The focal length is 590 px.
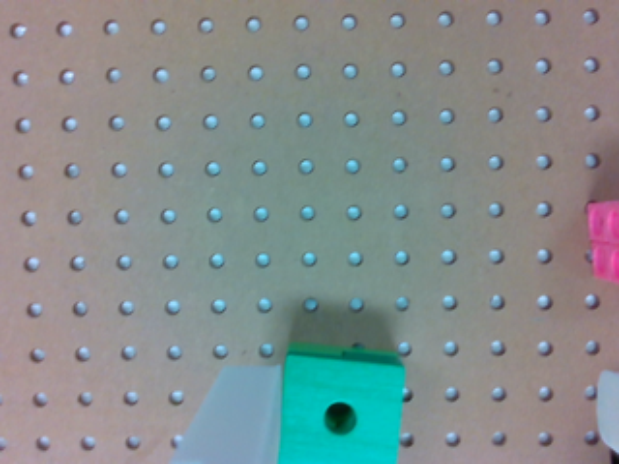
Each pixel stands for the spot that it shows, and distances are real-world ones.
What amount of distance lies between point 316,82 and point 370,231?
8.3cm

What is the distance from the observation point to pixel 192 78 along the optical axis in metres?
0.310

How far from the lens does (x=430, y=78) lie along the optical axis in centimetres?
30.8

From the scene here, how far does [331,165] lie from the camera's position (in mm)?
312

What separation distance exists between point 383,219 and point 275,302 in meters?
0.073

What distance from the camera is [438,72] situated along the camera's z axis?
308 mm

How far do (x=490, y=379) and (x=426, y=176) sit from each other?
0.372 feet

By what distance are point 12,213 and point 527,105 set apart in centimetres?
27.5

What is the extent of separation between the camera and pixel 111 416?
322 millimetres

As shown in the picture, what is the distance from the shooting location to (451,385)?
318 mm

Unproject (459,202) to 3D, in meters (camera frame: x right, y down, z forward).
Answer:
(0.078, -0.015, 0.312)

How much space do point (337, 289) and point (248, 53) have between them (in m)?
0.132

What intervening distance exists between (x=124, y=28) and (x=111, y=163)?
0.230ft

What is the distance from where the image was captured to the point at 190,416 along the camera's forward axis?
1.054ft

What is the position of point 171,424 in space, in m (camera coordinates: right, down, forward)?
(-0.075, 0.104, 0.322)

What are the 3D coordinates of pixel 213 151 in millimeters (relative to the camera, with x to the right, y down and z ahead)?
(-51, -42, 312)

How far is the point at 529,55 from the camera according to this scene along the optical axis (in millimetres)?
307

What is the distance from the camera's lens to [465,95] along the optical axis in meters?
0.309
